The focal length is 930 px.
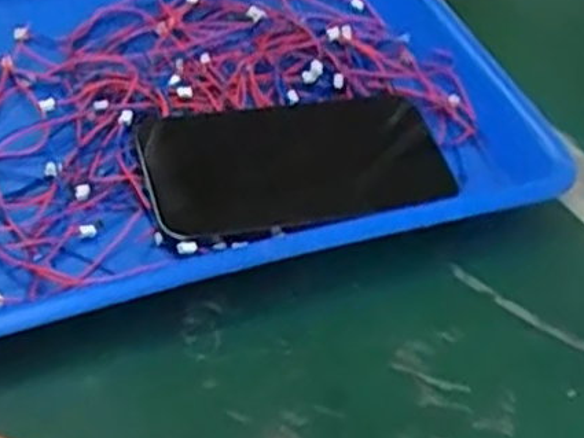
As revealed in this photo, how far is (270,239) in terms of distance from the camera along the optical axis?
39.0cm

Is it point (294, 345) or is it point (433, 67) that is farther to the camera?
point (433, 67)

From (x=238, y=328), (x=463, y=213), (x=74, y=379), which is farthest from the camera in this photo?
(x=463, y=213)

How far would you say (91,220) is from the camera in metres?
0.411

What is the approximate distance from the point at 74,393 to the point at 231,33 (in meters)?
0.233

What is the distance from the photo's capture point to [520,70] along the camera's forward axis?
3.370 feet

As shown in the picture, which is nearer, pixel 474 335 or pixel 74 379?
pixel 74 379

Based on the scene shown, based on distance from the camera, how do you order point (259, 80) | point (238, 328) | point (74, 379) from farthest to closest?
1. point (259, 80)
2. point (238, 328)
3. point (74, 379)

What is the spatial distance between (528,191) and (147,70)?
0.639ft

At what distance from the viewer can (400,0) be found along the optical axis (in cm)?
52.8

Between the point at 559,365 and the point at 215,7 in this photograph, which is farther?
the point at 215,7

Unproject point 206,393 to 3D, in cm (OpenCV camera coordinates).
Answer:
(-3.3, 6.7, 35.8)

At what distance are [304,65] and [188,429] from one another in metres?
0.219

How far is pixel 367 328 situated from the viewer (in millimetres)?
390

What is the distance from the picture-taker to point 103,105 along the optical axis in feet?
1.484

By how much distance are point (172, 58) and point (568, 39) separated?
0.640 metres

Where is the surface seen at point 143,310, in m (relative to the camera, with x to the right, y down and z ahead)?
(-0.062, 0.038, 0.382)

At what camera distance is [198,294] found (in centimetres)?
39.3

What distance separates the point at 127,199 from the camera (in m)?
0.419

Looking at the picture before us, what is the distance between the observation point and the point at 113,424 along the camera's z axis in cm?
34.2

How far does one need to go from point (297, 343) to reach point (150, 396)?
0.211ft

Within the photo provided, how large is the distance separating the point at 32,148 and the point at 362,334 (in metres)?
0.175

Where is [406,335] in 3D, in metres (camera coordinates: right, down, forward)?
(0.046, 0.048, 0.391)
